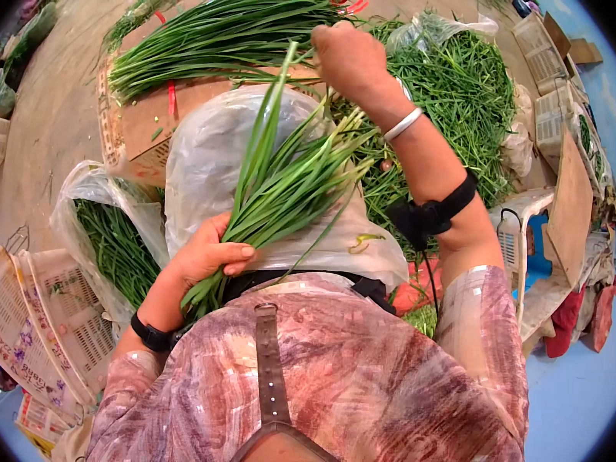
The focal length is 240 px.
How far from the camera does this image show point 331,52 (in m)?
0.182

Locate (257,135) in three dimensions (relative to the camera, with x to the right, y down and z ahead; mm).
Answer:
(-61, -118, 268)

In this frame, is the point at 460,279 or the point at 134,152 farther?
the point at 134,152

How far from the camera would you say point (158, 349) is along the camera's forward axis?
0.830ft

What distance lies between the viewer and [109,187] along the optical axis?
16.61 inches

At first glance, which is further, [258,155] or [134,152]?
[134,152]

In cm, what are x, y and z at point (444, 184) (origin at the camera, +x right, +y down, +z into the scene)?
(13.5, -4.6, 20.2)

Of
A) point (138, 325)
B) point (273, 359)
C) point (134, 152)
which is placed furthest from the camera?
point (134, 152)

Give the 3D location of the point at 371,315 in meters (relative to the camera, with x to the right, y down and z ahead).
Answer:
(0.059, 0.078, 0.204)

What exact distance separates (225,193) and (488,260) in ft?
1.120

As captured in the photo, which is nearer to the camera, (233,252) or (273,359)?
(273,359)

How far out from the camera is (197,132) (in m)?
0.289

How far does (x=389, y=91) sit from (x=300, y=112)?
153mm

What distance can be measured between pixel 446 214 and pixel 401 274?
307 mm

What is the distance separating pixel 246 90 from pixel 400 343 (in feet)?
1.243

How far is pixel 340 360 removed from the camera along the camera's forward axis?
17.3 cm

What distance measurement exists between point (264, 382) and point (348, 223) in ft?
0.850

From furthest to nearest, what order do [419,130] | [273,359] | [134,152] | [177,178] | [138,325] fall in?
[134,152], [177,178], [138,325], [419,130], [273,359]

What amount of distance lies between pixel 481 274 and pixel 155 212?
65.1cm

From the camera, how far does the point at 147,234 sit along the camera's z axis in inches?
18.56

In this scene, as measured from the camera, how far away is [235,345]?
0.188 m

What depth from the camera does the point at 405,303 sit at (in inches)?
32.44

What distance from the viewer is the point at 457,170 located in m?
0.199
